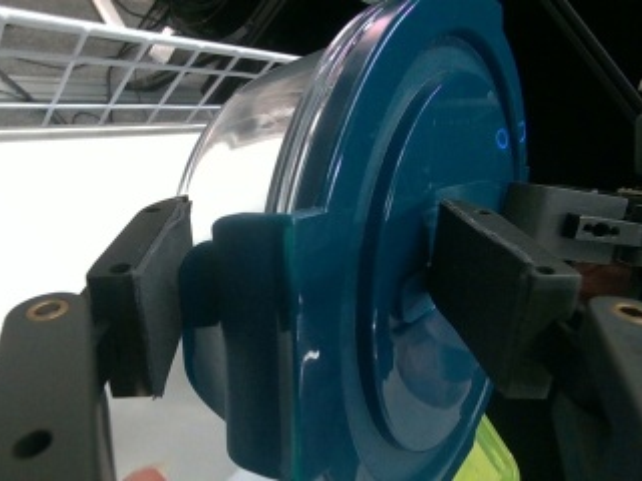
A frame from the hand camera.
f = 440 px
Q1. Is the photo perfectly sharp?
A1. No, it looks a little soft and grainy, and the white area on the left is very bright.

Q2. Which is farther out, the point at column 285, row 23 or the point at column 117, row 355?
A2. point at column 285, row 23

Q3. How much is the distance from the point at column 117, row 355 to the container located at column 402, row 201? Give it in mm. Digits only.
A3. 68

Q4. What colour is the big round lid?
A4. The lid is dark teal blue.

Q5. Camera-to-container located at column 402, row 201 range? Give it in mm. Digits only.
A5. 103

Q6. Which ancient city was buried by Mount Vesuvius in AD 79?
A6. Pompeii was buried by the eruption of Mount Vesuvius in AD 79.

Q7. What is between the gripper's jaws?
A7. A clear container with a lid

